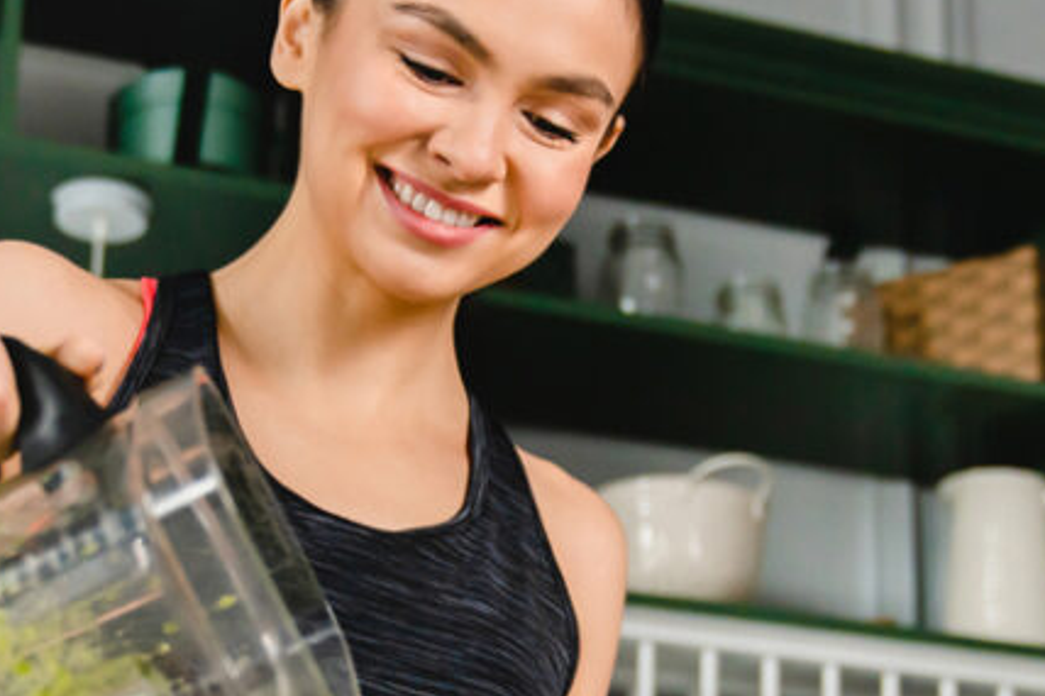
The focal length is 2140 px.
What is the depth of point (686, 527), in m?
2.525
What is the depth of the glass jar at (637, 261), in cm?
264.1
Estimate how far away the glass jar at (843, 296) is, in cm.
273.0
